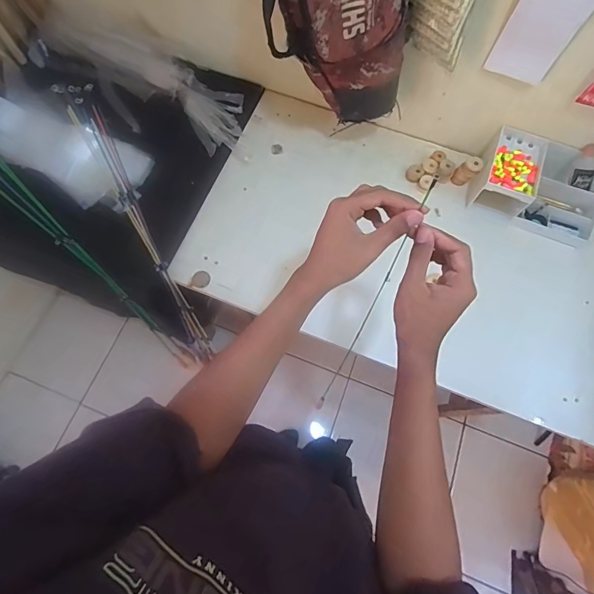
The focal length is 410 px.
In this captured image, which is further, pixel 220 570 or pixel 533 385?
pixel 533 385

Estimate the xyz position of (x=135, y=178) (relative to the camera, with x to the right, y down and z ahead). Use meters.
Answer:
(-0.325, -0.246, 0.798)

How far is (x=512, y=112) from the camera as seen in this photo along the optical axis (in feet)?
2.393

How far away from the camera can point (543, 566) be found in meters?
1.208

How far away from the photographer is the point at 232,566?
284 mm

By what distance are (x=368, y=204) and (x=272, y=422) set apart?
112.6 centimetres

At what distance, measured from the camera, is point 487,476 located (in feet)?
4.361

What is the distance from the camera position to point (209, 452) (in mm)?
402

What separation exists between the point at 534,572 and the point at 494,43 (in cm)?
136.3

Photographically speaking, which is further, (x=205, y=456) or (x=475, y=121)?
(x=475, y=121)

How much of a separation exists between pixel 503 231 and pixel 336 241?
22.03 inches

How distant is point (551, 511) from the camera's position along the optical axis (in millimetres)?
1182

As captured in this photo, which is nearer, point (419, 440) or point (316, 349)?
point (419, 440)

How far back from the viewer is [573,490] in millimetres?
1126

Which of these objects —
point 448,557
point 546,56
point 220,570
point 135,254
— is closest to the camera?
point 220,570

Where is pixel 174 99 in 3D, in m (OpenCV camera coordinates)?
(-0.268, -0.436, 0.845)

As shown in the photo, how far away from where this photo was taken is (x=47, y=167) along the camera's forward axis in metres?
0.804

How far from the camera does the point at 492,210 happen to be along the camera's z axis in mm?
781

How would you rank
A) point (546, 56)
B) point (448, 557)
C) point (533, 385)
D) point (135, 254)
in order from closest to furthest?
point (448, 557) < point (546, 56) < point (533, 385) < point (135, 254)

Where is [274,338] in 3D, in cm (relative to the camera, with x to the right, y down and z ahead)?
(-2.1, 3.7, 40.4)

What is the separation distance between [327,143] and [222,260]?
1.139 ft

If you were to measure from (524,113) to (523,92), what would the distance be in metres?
0.045

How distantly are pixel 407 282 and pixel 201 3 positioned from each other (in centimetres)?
74.2
